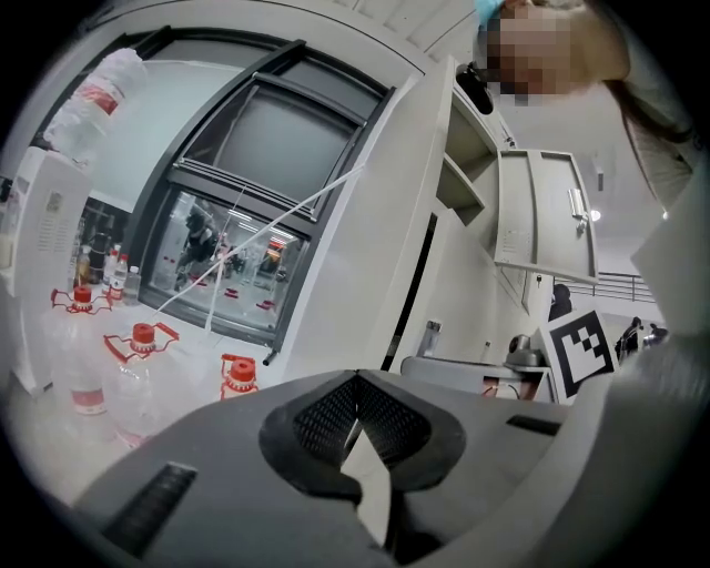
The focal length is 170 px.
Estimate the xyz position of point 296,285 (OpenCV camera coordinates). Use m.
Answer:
(-0.296, 0.010, 0.824)

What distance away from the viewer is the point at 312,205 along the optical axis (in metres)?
0.879

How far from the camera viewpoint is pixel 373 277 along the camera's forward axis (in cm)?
24.3

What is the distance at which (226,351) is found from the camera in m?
0.588

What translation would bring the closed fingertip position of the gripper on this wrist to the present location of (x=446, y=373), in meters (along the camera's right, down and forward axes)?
(0.069, 0.023, 0.012)

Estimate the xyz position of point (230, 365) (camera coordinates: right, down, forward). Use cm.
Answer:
(-36.9, 24.3, 39.9)

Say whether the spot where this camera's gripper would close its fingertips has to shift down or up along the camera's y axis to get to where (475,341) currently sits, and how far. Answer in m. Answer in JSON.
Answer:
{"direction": "down", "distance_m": 0.072}

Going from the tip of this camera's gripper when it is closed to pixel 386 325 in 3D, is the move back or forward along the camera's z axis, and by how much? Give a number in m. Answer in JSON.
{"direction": "forward", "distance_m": 0.092}

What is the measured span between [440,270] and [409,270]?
0.212 ft

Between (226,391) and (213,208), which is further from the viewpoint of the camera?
(213,208)

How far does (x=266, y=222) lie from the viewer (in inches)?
30.51

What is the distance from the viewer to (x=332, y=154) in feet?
3.066

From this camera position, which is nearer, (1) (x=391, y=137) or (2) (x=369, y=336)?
(2) (x=369, y=336)

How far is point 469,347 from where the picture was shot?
30.1 centimetres

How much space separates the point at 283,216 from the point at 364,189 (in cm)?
27.5

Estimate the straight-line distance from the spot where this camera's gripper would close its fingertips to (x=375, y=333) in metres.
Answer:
0.089

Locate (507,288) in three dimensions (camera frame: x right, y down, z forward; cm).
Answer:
(43.2, 1.5, 37.9)

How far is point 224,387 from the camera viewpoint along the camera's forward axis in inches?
12.20

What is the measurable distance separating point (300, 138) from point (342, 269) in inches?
42.01

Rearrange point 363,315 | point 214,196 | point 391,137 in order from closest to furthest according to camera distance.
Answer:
point 363,315 → point 391,137 → point 214,196

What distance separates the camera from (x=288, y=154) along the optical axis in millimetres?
838

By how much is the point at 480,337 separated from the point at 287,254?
0.897 meters

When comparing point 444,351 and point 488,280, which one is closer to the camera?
point 444,351

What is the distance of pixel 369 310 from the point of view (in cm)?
22.0

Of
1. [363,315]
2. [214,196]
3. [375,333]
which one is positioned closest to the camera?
[375,333]

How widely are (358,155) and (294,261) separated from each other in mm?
747

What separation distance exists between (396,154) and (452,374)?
45.0 cm
